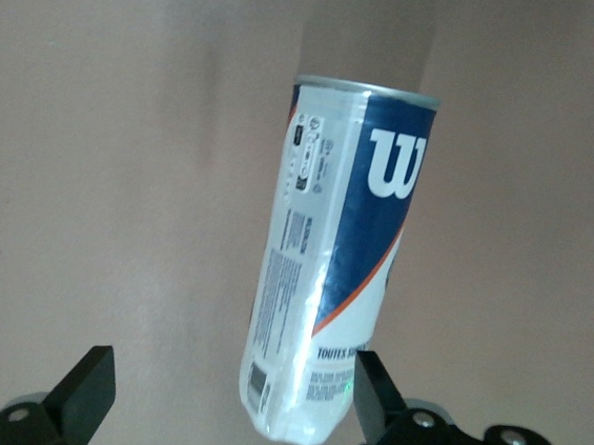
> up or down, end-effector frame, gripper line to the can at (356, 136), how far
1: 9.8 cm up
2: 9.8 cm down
1
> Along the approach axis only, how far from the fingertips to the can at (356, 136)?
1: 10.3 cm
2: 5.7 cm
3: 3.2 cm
3
